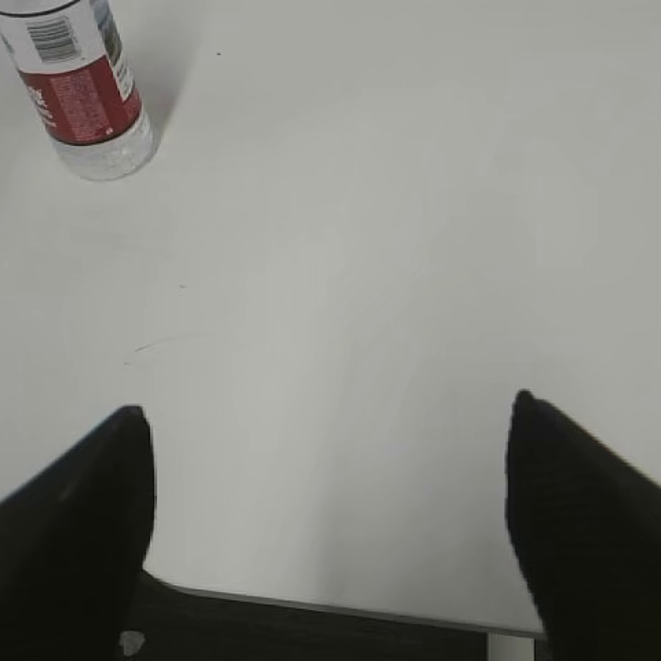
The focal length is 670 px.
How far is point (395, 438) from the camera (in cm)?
34.0
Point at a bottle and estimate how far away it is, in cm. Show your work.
Pixel: (70, 84)
Opposite edges: (32, 98), (124, 56)
Size in pixels = sqrt((124 - 32)^2 + (98 - 56)^2) = 101 px
Physical size: about 5.7 cm
Distance from the camera = focal length * physical size / size in pixels = 670 * 5.7 / 101 = 37.8 cm
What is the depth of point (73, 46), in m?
0.367
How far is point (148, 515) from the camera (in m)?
0.116
